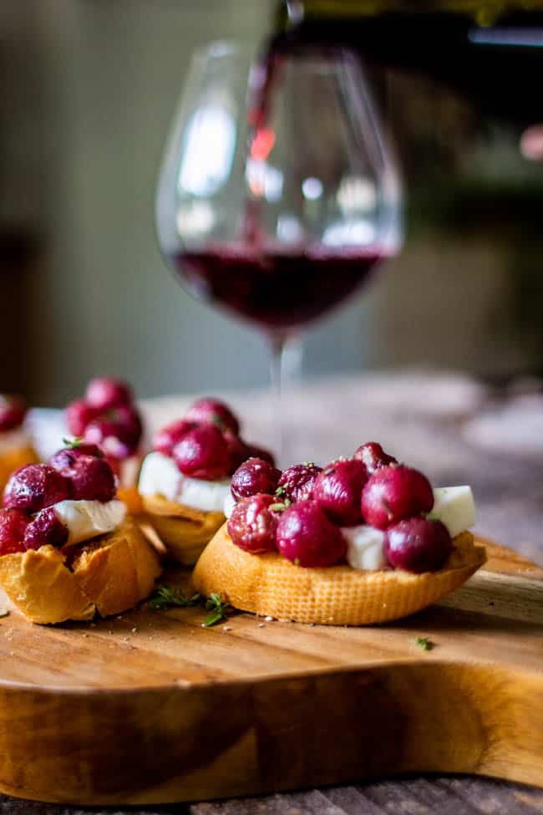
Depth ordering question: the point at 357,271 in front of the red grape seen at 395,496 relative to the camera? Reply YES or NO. NO
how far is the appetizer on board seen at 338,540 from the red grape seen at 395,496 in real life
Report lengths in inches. 0.9
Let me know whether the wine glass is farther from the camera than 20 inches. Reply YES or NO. YES
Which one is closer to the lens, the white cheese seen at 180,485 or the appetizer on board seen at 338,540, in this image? appetizer on board
